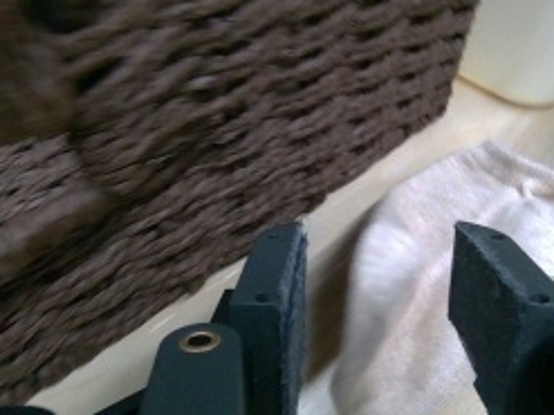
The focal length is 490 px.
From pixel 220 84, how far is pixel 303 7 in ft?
0.088

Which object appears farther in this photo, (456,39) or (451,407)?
(456,39)

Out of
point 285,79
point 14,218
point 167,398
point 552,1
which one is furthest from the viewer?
point 552,1

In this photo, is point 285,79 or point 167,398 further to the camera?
point 285,79

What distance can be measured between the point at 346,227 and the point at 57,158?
10.7 cm

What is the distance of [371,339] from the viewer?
14.6 centimetres

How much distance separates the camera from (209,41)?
105 mm

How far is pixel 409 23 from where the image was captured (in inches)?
6.14

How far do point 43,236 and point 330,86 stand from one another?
0.292 feet

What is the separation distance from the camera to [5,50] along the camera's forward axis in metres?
0.078

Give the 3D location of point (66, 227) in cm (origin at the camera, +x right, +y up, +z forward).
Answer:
(-4.5, -0.5, 11.0)

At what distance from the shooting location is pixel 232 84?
0.390 feet

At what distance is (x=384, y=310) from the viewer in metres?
0.148

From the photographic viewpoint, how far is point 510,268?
7.7cm

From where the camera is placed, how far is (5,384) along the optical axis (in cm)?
13.4

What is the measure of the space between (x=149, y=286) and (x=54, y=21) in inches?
3.30

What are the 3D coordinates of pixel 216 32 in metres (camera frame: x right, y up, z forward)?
(-0.012, 0.035, 0.103)
